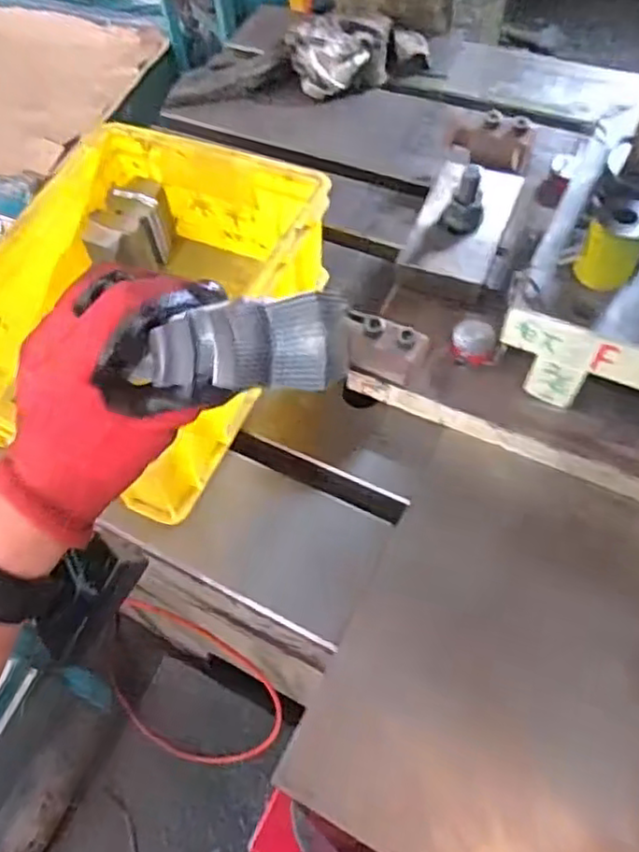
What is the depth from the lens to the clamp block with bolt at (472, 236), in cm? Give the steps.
Edges: (482, 167), (433, 294)
Real size across the line of sight ~ 12.9 cm
Apparent size = sqrt((482 - 433)**2 + (294 - 167)**2) = 136 px
Focal length ~ 660 px
Distance = focal length * real size / apparent size = 660 * 12.9 / 136 = 62.6 cm
